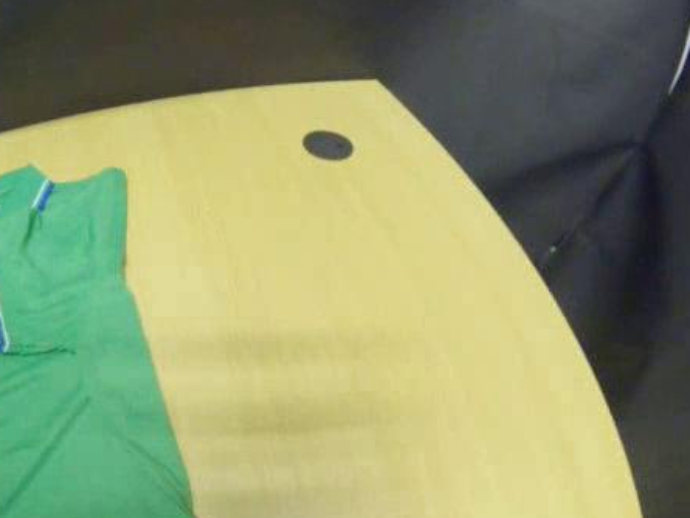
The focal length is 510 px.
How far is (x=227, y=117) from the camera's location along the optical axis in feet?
1.844

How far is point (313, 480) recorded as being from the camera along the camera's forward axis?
0.291 metres

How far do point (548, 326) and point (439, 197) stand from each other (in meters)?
0.174

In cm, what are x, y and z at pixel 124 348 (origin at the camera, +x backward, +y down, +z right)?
(-32.3, 6.8, -15.0)

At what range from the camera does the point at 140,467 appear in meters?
0.267

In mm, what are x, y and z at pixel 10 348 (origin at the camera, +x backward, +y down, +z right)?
(-299, 65, -234)

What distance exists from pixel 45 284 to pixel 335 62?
45.5cm

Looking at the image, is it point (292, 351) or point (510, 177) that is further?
point (510, 177)

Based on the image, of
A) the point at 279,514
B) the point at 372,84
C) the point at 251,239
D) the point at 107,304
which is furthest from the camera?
the point at 372,84

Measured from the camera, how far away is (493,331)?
40.6cm

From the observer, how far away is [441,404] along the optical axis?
35.0 centimetres

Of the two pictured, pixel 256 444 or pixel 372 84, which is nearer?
pixel 256 444

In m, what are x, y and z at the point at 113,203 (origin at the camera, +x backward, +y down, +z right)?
(-0.417, -0.061, -0.196)

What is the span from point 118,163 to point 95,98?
0.116 m

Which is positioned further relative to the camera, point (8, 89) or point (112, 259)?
point (8, 89)

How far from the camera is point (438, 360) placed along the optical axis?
375mm

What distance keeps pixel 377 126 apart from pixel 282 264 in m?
0.268

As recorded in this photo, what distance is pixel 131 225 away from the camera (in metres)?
0.415

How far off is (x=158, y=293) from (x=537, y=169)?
1.875 ft

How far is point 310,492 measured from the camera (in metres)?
0.285

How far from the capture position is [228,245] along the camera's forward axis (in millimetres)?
414

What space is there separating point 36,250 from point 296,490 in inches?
11.88

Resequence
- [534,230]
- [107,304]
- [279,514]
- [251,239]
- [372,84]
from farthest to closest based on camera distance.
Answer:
[534,230] → [372,84] → [251,239] → [107,304] → [279,514]
